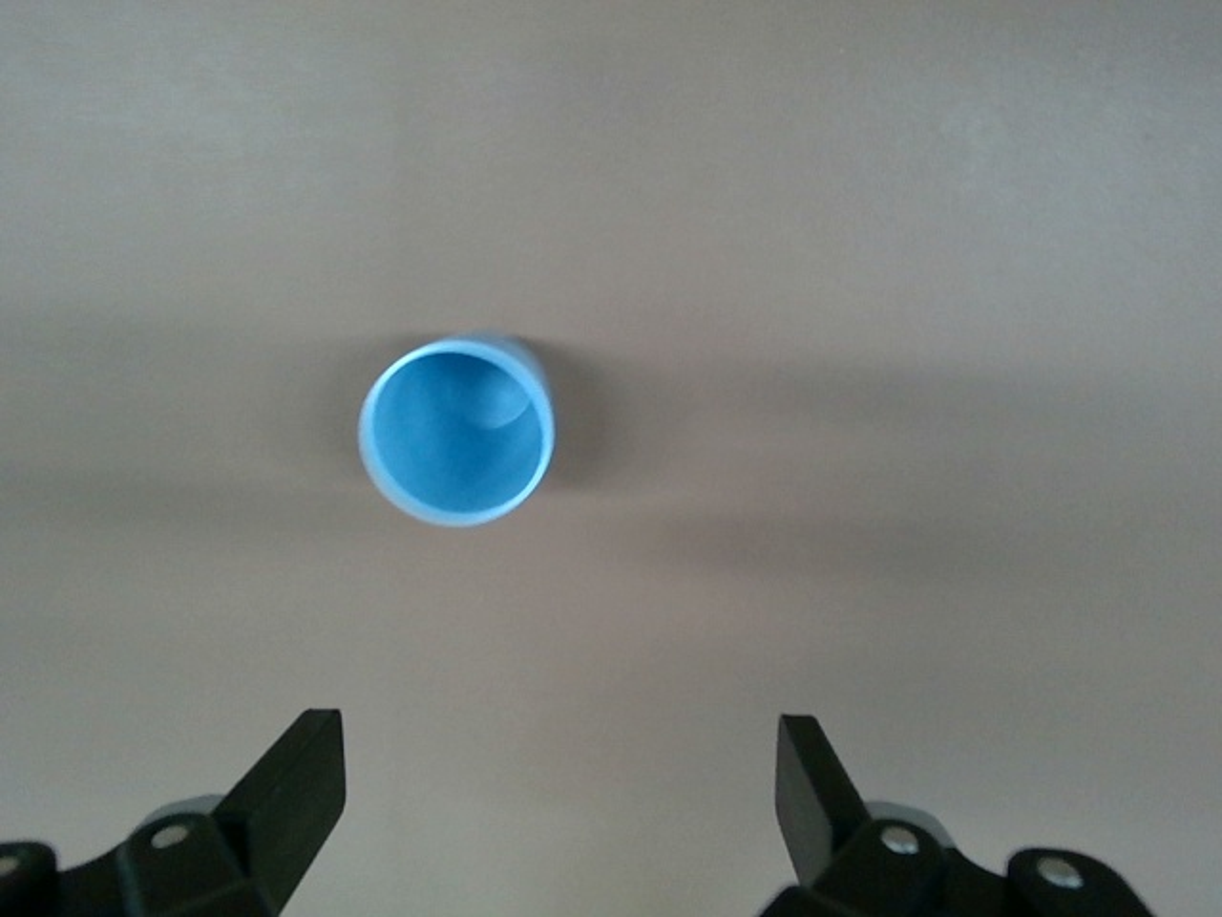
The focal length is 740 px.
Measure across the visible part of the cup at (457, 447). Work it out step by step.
Real size: about 8.1 cm
Edges: (448, 339), (464, 523)
Size in the image = sqrt((464 - 448)^2 + (523 - 339)^2) = 185 px
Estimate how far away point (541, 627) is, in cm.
45.5
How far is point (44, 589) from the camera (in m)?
0.435
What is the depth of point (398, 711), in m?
0.470
